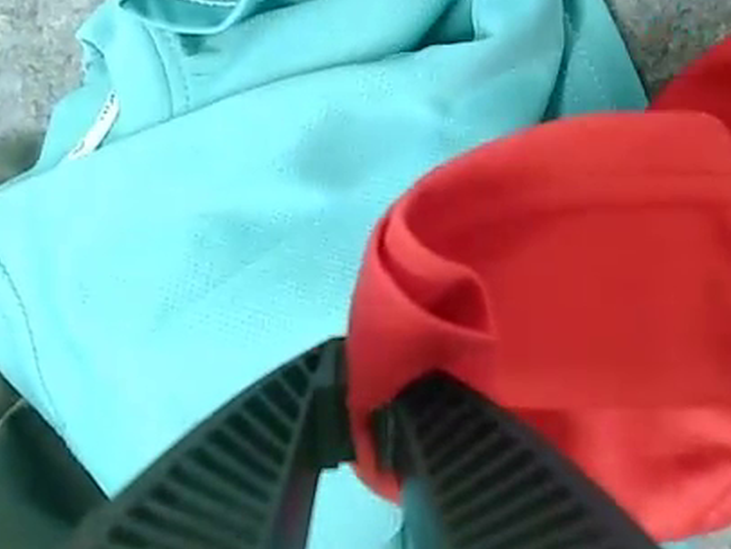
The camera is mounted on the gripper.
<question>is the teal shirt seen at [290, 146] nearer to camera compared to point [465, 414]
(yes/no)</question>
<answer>No</answer>
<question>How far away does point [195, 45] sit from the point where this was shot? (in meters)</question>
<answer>About 0.214m from the camera.</answer>
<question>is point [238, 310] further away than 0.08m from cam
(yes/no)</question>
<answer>Yes</answer>
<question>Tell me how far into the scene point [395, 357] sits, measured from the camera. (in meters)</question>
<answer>That's 0.121m.</answer>
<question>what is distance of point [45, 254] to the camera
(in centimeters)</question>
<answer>About 20.3cm.</answer>
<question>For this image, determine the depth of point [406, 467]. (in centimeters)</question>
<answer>The camera is 11.1cm from point [406, 467].</answer>
